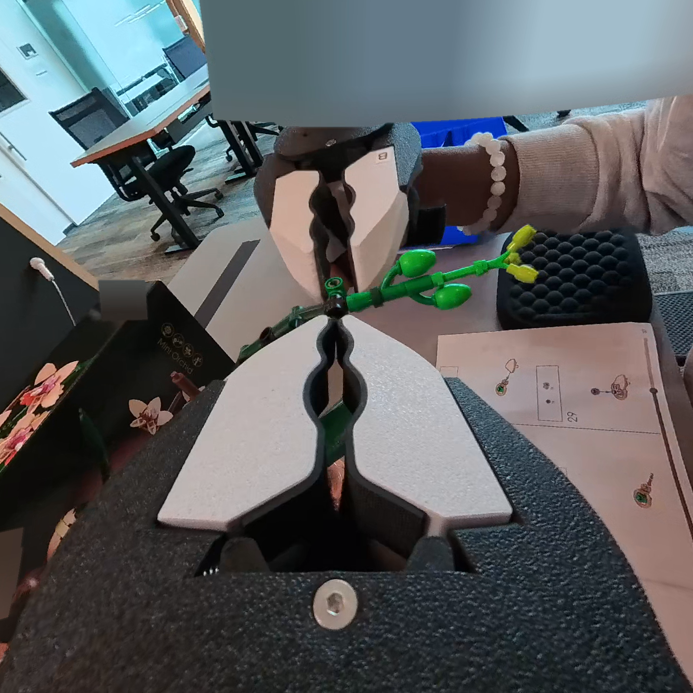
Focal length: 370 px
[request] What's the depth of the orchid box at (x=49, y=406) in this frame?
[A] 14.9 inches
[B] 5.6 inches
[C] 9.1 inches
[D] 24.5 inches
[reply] [C] 9.1 inches
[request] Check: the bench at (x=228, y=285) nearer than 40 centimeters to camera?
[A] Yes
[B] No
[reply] [B] No
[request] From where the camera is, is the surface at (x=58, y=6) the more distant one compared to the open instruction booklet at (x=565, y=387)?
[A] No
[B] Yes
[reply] [B] Yes
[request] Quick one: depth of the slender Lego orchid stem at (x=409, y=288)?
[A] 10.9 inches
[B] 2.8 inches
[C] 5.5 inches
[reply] [C] 5.5 inches
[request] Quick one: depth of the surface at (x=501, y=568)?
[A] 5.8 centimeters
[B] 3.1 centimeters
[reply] [A] 5.8 centimeters
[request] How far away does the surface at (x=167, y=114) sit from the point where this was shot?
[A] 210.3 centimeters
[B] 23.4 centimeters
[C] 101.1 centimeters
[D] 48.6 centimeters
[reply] [A] 210.3 centimeters
